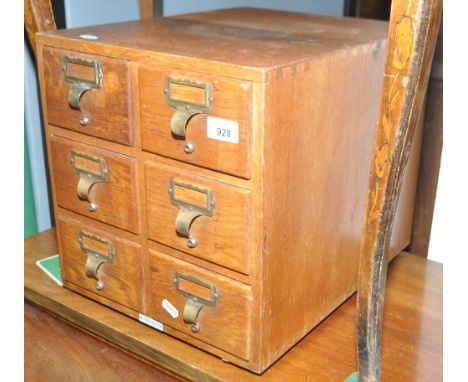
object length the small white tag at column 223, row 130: 4 centimeters
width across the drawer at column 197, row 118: 15 centimeters
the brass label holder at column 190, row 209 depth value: 124 centimeters
